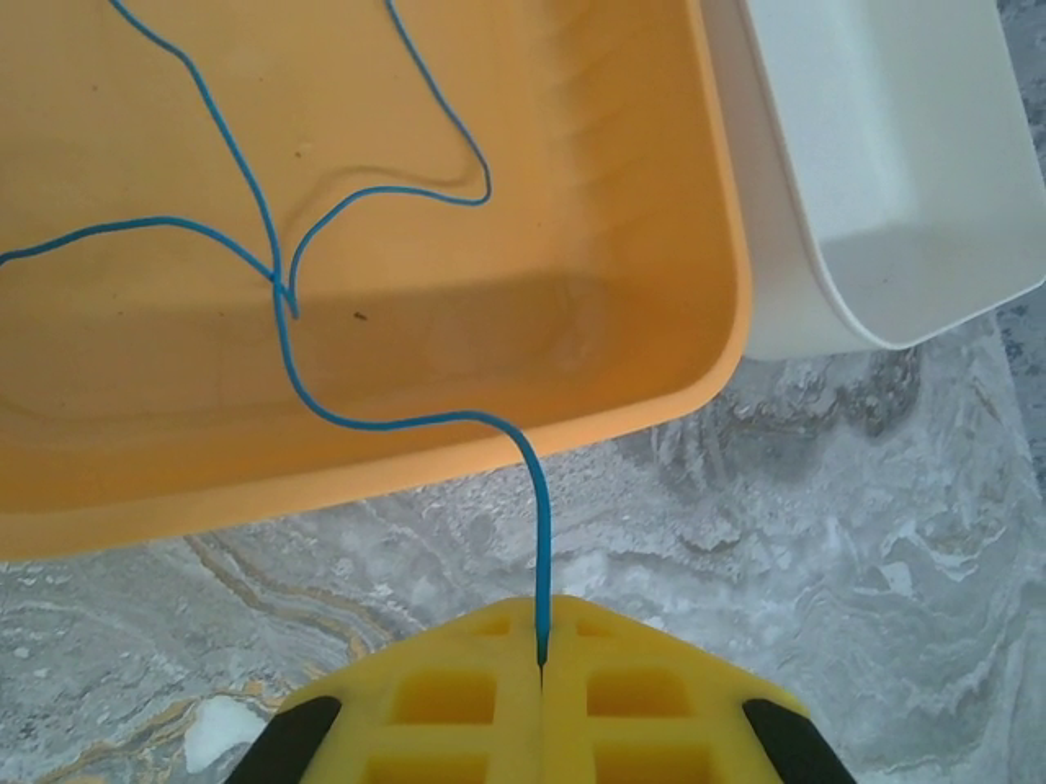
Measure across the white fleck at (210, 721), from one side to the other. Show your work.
Physical span ≈ 1.5 cm
Opposite edges: (201, 705), (227, 750)
Span in the image = √((227 − 201)² + (750 − 705)²) = 52 px
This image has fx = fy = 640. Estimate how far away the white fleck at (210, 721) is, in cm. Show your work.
Distance = focal length × physical span / span in the image = 640 × 1.5 / 52 = 18.5 cm
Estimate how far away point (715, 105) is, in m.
0.219
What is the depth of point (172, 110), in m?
0.186
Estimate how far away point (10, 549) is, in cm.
10.4
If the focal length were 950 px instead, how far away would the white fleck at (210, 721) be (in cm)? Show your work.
Distance = focal length × physical span / span in the image = 950 × 1.5 / 52 = 27.4 cm
